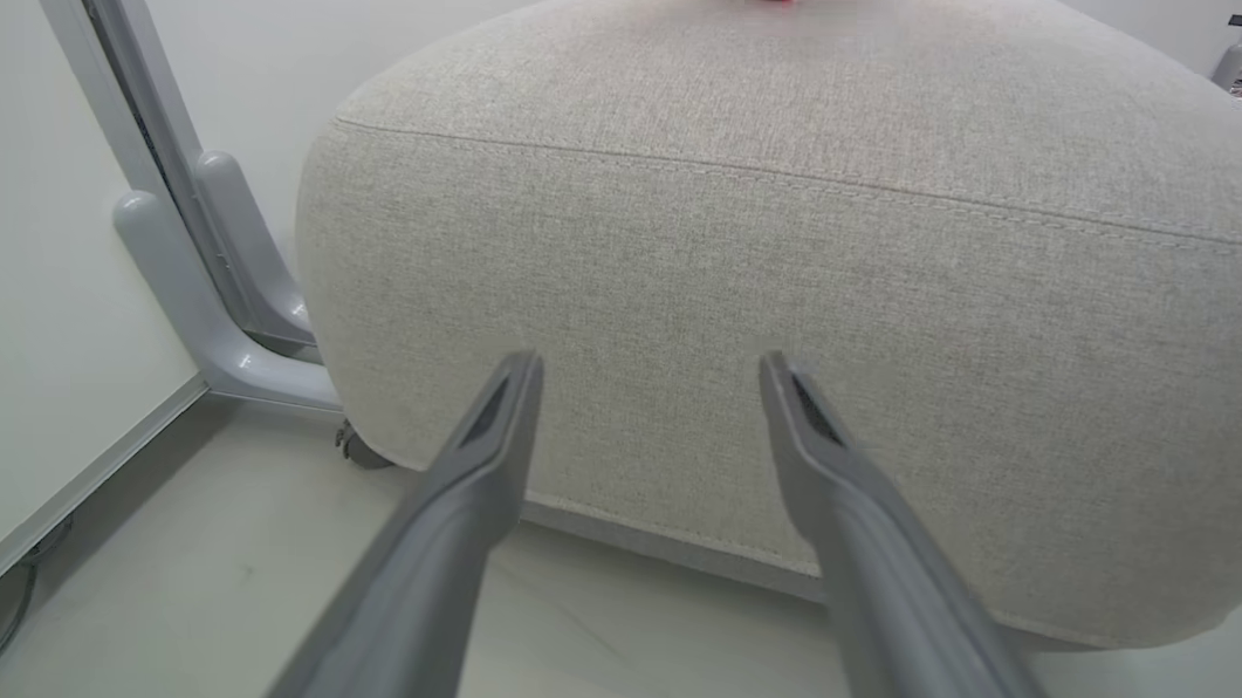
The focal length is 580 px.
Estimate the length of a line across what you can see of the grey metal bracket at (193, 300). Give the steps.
Real span ≈ 19.4 cm
Endpoints: (113, 215), (291, 404)
Span in the image = √((291 - 113)² + (404 - 215)²) = 260 px
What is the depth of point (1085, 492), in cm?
23.4
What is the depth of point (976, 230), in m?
0.214
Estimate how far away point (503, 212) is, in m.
0.259
